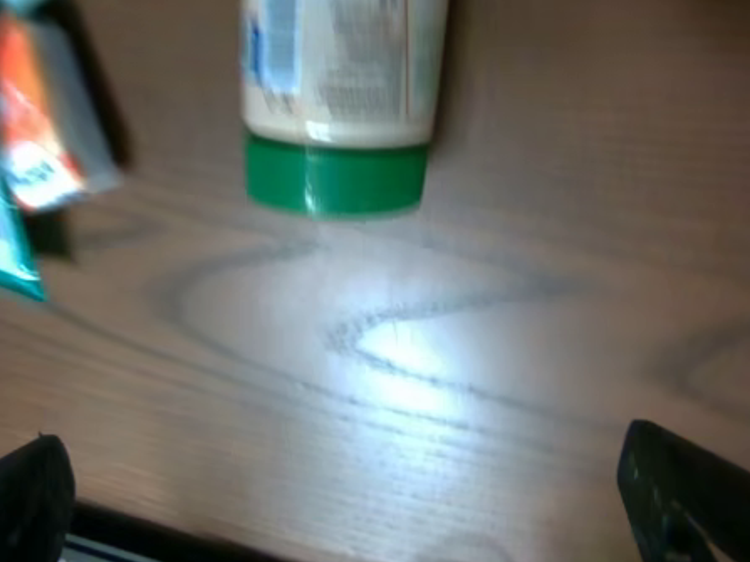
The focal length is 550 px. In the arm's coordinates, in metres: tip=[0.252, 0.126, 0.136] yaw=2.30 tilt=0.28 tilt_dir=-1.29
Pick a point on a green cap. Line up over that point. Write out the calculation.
Green cap: pixel (311, 180)
Spot straight below the gripper: (426, 255)
Offset right in the image ≈ -0.033 m
Offset up in the image ≈ 0.040 m
Image right, in the arm's axes = (cos(yaw), sin(yaw)) = (cos(2.30), sin(2.30)) = (-0.666, 0.746)
Image up, in the arm's axes = (-sin(yaw), cos(yaw)) = (-0.746, -0.666)
Move = offset right × image right + offset up × image up = -0.033 × (-0.666, 0.746) + 0.040 × (-0.746, -0.666) = (-0.008, -0.051) m
Goal = tip + move = (0.252, 0.126) + (-0.008, -0.051) = (0.244, 0.075) m
Distance to move = √((-0.008)² + (-0.051)²) = 0.052 m
Lined up before the move (within 0.02 m)? 0.052 ≥ 0.02, so no
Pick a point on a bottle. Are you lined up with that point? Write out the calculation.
Bottle: pixel (344, 36)
Spot straight below the gripper: (426, 255)
Offset right in the image ≈ -0.021 m
Offset up in the image ≈ 0.082 m
Image right, in the arm's axes = (cos(yaw), sin(yaw)) = (cos(2.30), sin(2.30)) = (-0.666, 0.746)
Image up, in the arm's axes = (-sin(yaw), cos(yaw)) = (-0.746, -0.666)
Move = offset right × image right + offset up × image up = -0.021 × (-0.666, 0.746) + 0.082 × (-0.746, -0.666) = (-0.047, -0.070) m
Goal = tip + move = (0.252, 0.126) + (-0.047, -0.070) = (0.205, 0.056) m
Distance to move = √((-0.047)² + (-0.070)²) = 0.084 m
Lined up (within 0.02 m)? 0.084 ≥ 0.02, so no
